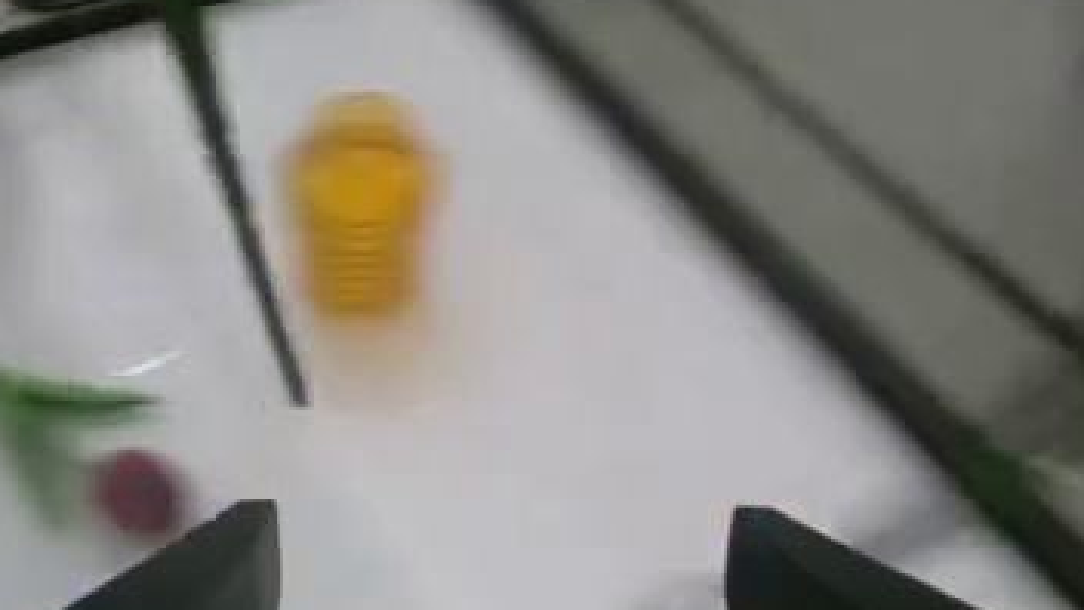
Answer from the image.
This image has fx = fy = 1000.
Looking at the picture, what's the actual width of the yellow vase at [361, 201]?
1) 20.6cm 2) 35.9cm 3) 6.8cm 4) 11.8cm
3

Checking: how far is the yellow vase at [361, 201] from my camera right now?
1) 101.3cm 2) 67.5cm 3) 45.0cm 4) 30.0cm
3

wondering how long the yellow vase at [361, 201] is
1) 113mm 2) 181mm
1

